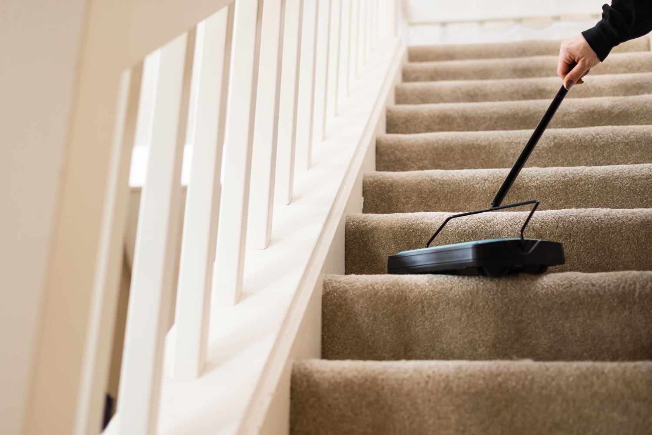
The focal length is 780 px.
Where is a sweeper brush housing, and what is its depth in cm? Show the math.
Pixel: (480, 257)
Edge pixels: (387, 262), (563, 253)
Size in the image = sqrt((563 - 387)**2 + (262 - 253)**2) = 176 px
Real size ~ 26.9 cm
Distance = focal length * real size / size in the image = 780 * 26.9 / 176 = 119.2 cm
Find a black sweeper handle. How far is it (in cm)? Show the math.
Pixel: (529, 147)
Edge pixels: (493, 206), (564, 87)
Size in the image = sqrt((564 - 493)**2 + (206 - 87)**2) = 139 px
Real size ~ 24.1 cm
Distance = focal length * real size / size in the image = 780 * 24.1 / 139 = 135.2 cm
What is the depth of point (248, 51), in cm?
115.9
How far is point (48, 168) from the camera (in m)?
0.774
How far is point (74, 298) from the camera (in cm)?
78.1
